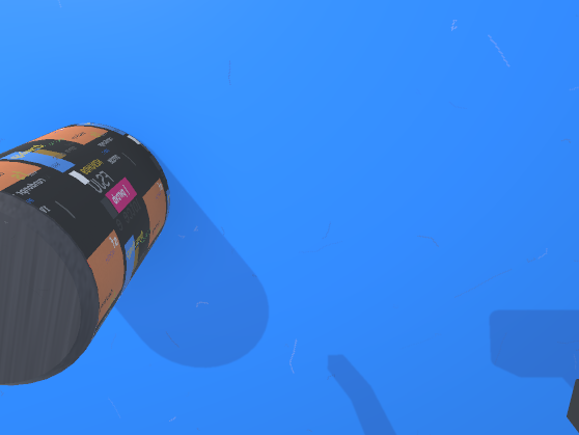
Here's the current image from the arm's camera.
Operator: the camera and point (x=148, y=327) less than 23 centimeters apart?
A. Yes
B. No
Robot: B
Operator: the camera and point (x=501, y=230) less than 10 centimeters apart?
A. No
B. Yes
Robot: A
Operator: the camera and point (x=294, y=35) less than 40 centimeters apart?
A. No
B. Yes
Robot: B
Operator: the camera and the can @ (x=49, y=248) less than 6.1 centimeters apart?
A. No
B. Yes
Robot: A
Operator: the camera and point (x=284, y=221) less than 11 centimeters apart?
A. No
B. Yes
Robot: A
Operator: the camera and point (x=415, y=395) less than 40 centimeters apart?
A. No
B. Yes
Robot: B
